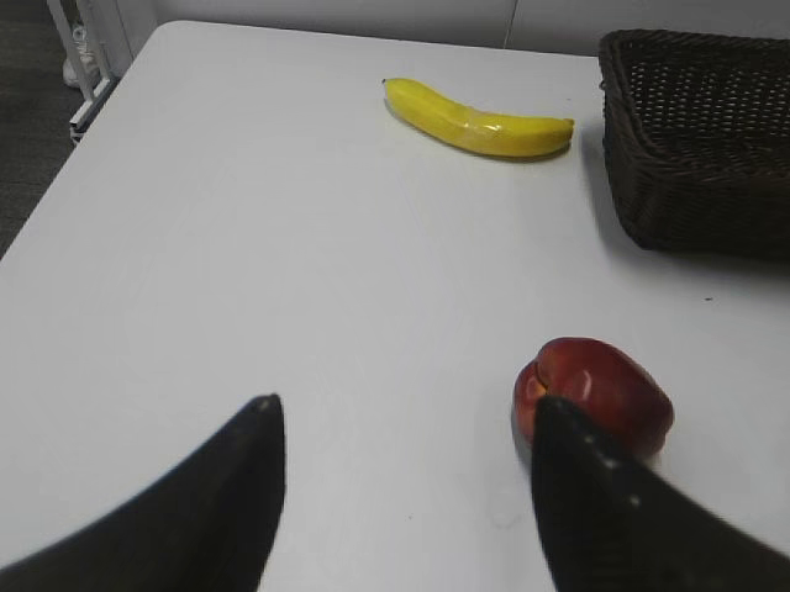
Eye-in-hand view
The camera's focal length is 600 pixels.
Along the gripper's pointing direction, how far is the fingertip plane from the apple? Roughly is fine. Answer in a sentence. Ignoring sideways offset, the apple is ahead of the fingertips along the approach axis by 8 inches.
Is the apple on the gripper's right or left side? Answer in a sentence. Horizontally, the apple is offset from the gripper to the right.
